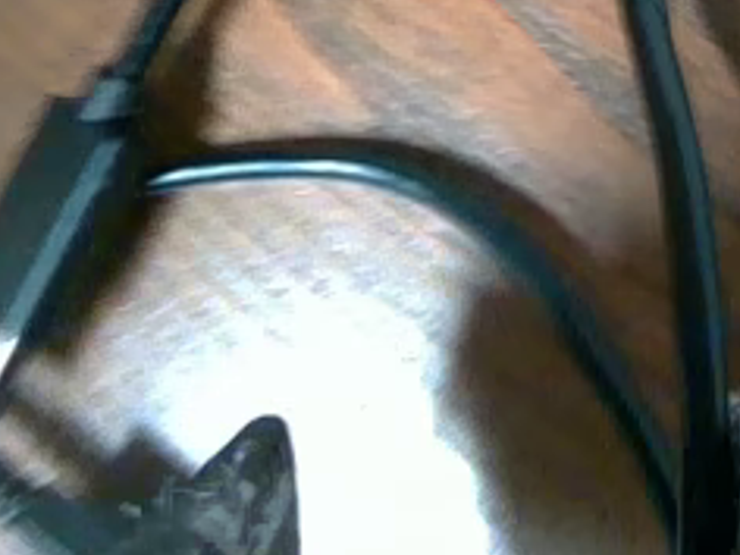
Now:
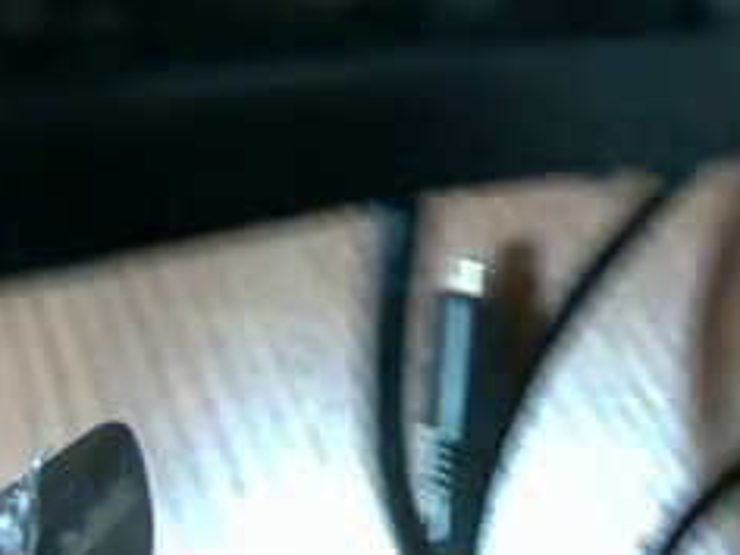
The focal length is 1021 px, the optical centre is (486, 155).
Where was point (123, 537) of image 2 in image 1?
on the gripper
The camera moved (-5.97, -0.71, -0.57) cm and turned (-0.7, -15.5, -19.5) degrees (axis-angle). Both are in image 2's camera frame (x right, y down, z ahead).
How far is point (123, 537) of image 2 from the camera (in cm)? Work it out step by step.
Same point in image 1: it moves with the camera, so can't triangulate
Depth by eye ≈ 9.1 cm
